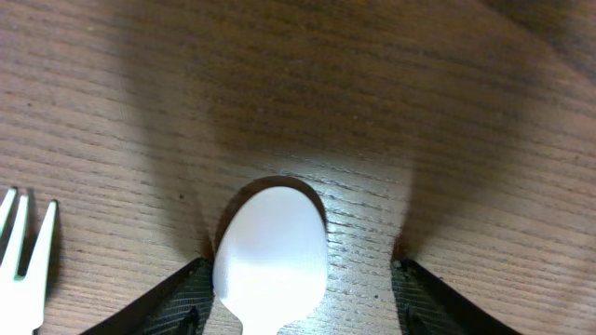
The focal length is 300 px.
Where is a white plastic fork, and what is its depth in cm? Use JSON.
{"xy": [21, 288], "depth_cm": 8.7}
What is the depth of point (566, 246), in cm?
9.2
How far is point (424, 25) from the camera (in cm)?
6.3
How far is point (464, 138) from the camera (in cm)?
7.6
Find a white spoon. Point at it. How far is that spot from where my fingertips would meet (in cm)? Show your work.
Where the fingertips would meet: pixel (297, 275), depth ≈ 9.5 cm
White spoon: pixel (270, 268), depth ≈ 8.3 cm
Ahead = object depth - fingertip depth = 8.3 - 9.5 = -1.2 cm
Right of the fingertips ≈ -0.7 cm
Down from the fingertips ≈ -0.6 cm
Total distance = √(ahead² + right² + down²) = √((-1.2)² + (-0.7)² + (-0.6)²) = 1.5 cm
